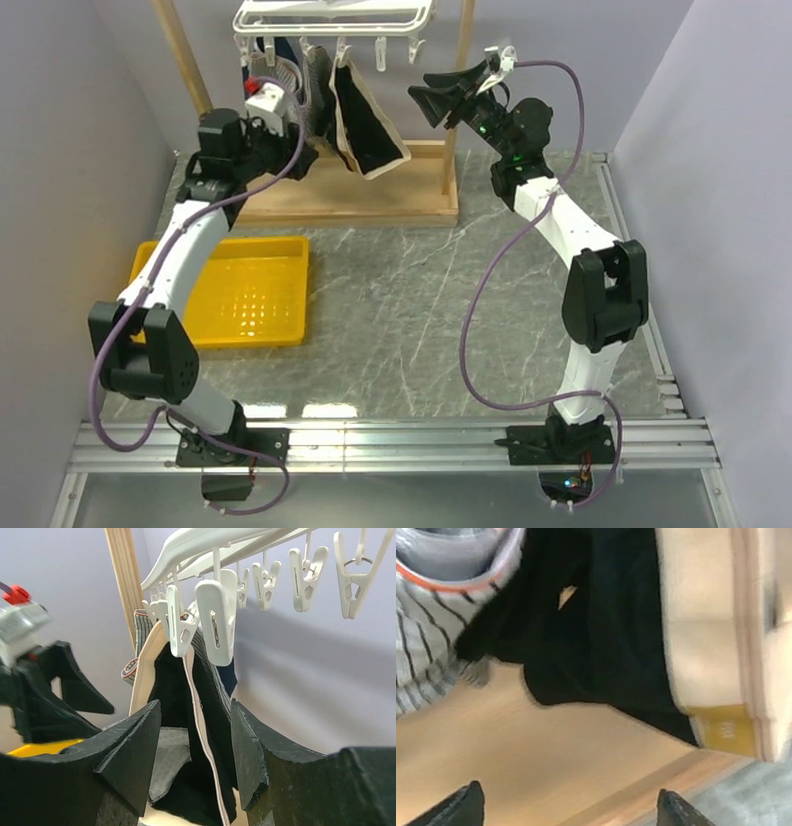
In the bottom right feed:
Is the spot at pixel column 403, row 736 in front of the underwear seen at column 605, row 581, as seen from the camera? No.
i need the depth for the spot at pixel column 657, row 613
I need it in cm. 17.0 cm.
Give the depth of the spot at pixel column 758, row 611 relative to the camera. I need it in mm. 156 mm.
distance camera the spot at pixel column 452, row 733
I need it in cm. 45.6 cm.
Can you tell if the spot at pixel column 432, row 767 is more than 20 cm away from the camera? Yes.
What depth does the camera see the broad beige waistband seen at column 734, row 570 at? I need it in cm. 15.2 cm.
